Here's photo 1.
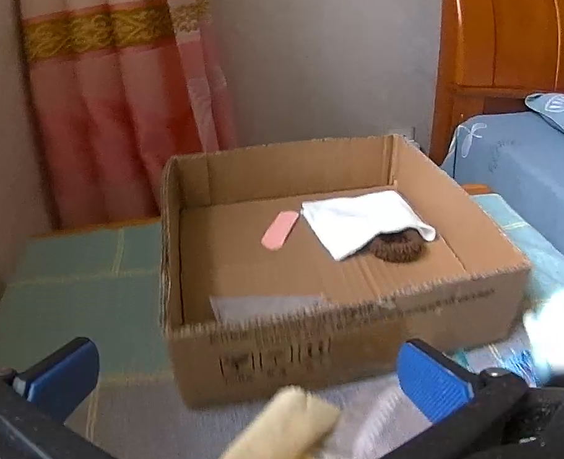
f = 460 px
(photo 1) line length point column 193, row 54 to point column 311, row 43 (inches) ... 19.1
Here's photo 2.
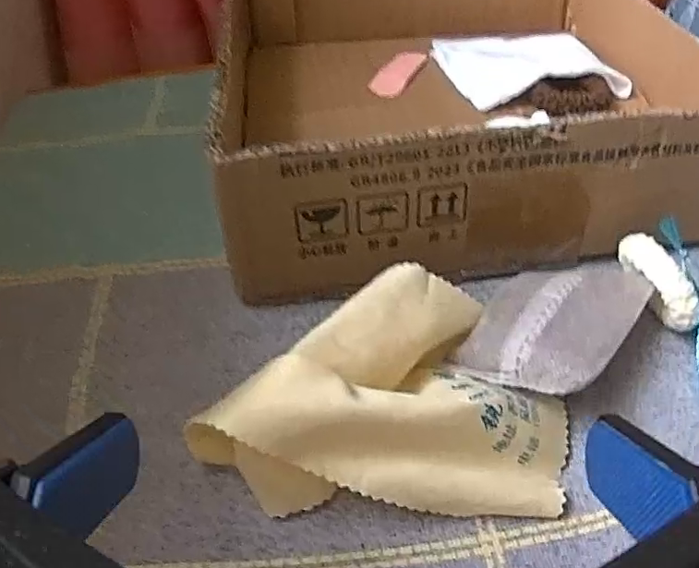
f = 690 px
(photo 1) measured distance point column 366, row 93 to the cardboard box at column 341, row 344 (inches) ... 40.4
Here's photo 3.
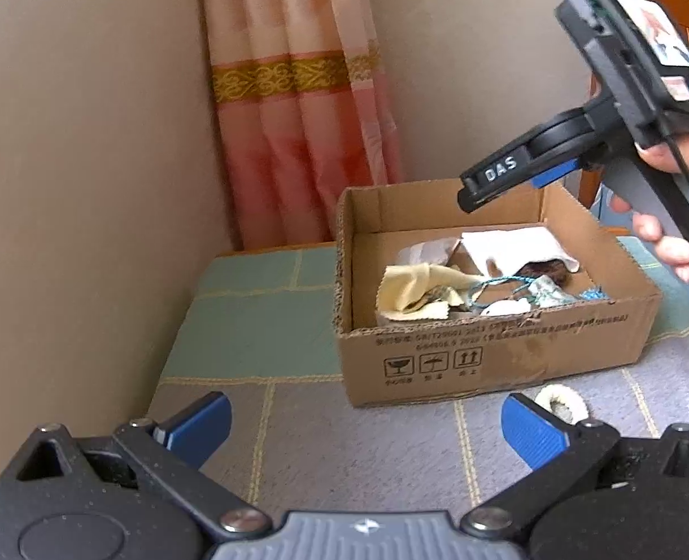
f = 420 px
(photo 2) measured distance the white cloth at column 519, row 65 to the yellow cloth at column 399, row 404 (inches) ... 10.4
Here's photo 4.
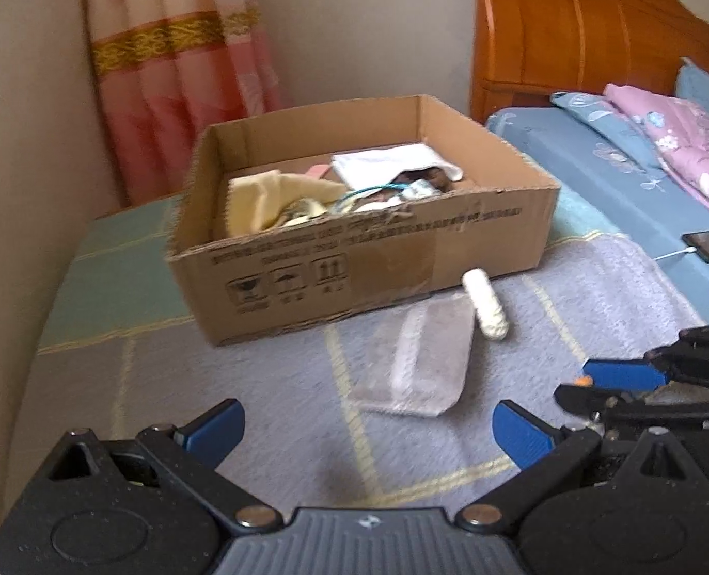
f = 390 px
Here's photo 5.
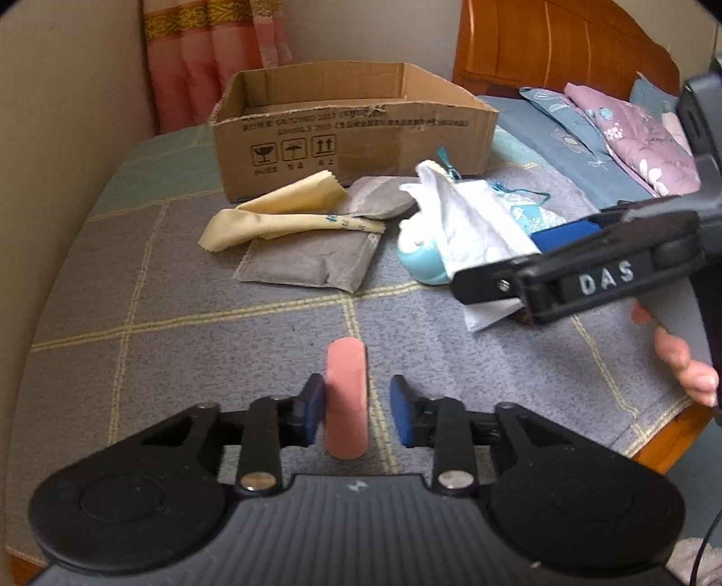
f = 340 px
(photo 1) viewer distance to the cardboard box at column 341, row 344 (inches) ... 11.0
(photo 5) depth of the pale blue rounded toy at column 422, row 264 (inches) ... 7.7
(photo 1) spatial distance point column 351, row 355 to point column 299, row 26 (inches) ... 37.8
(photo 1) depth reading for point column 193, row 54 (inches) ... 27.1
